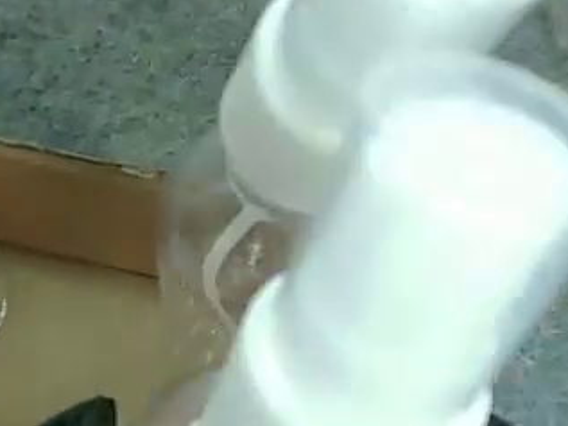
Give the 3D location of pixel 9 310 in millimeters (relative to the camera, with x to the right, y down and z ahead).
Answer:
(-70, 25, 200)

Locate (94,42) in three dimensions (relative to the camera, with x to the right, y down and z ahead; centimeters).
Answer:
(-5.9, -5.3, 25.0)

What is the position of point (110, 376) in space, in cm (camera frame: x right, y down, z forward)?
(-4.3, 4.0, 19.4)

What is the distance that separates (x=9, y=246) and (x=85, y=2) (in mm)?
92

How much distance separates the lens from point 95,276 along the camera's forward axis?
0.21 m

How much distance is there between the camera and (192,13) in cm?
26.0

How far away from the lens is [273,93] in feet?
0.28

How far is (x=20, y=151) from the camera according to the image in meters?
0.18

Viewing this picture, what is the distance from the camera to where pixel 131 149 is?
231mm

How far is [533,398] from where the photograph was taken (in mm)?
205

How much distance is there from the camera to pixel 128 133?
0.23m

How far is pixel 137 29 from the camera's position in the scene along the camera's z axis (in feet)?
0.83

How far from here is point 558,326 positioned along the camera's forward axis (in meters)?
0.22
